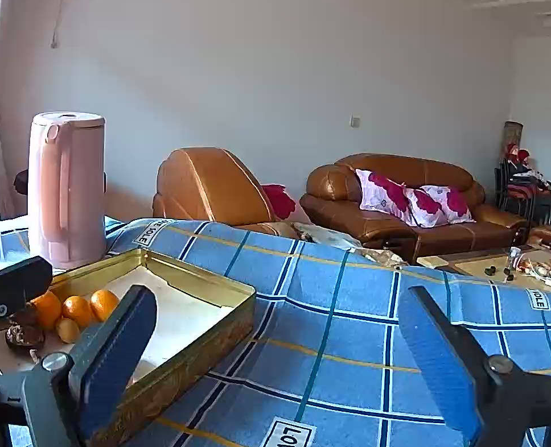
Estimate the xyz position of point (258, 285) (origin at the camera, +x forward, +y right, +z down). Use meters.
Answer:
(0.476, -0.023, 0.085)

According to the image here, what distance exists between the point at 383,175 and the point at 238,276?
2.577m

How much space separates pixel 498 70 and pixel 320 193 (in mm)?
3074

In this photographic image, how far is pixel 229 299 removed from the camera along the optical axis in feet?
1.414

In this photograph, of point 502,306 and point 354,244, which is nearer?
point 502,306

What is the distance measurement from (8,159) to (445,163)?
154.62 inches

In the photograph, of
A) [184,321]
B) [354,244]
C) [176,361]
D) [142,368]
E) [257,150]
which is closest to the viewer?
[176,361]

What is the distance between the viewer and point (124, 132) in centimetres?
232.4

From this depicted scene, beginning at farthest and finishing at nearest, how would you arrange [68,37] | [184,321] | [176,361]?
[68,37] > [184,321] > [176,361]

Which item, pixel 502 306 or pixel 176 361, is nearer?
pixel 176 361

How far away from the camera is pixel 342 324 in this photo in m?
0.423

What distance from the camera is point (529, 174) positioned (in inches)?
122.68

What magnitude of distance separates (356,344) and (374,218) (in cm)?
195.2

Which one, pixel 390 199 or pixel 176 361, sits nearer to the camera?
pixel 176 361

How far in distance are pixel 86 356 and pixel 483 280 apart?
51.6 centimetres

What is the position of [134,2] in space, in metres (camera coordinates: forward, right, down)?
(2.029, -1.041, -1.591)

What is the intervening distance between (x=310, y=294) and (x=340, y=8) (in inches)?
115.76

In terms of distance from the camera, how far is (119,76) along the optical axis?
218.0cm

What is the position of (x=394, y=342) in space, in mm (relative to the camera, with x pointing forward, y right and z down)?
(394, 144, 148)

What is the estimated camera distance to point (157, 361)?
31.8 cm

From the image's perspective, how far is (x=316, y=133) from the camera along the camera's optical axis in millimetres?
2853

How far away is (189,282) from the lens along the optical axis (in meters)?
0.455

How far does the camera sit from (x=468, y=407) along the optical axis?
7.3cm
